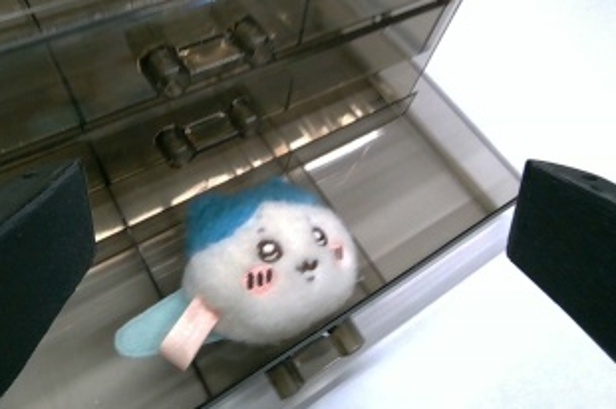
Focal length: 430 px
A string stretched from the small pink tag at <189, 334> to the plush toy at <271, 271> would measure 3.0 centimetres.
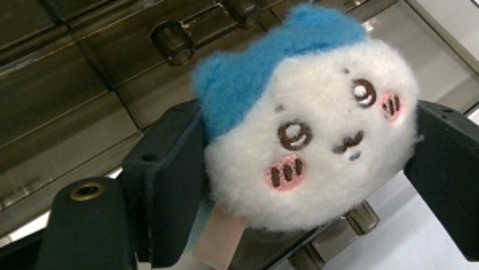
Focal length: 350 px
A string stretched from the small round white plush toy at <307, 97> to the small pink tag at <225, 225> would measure 3.9 centimetres.
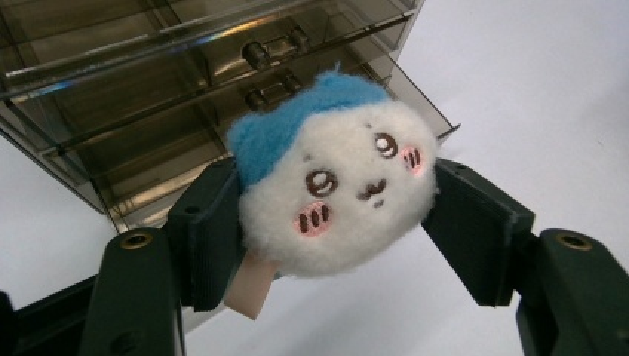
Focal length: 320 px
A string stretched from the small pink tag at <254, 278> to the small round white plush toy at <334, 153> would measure 4.1 centimetres.
